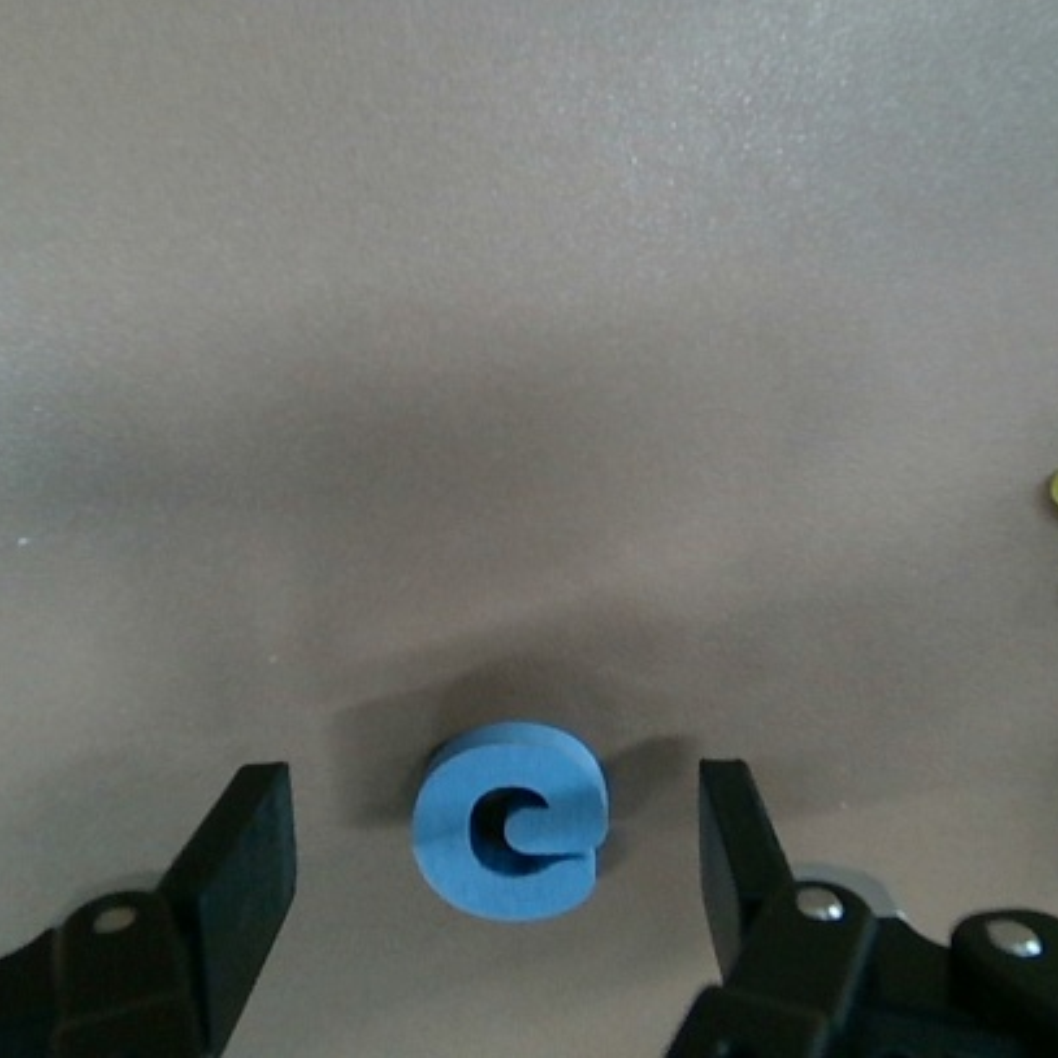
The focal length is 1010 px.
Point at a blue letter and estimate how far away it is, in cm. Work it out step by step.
Pixel: (510, 822)
Edge pixels: (510, 721), (510, 921)
Apparent size = 921 - 721 = 200 px
Actual size ≈ 3.3 cm
Depth = focal length · actual size / apparent size = 1010 · 3.3 / 200 = 16.7 cm
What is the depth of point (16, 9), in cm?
14.7
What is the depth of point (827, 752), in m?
0.168
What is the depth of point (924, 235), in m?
0.154
